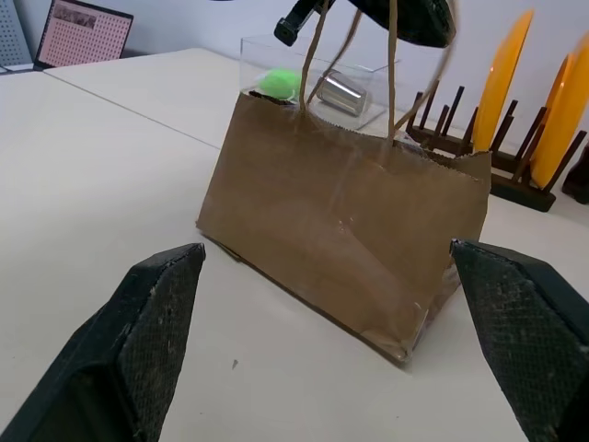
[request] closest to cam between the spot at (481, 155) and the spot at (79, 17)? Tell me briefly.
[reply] Going with the spot at (481, 155).
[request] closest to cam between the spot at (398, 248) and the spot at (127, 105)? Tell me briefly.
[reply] Going with the spot at (398, 248).
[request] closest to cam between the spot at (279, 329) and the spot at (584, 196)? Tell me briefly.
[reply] Going with the spot at (279, 329).
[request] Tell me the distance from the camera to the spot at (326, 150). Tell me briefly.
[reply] It's roughly 24.8 centimeters from the lens.
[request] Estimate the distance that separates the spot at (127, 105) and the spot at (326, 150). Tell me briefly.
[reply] Looks like 40.6 centimeters.
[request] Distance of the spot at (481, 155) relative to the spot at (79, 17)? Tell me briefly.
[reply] It comes to 114.6 centimeters.
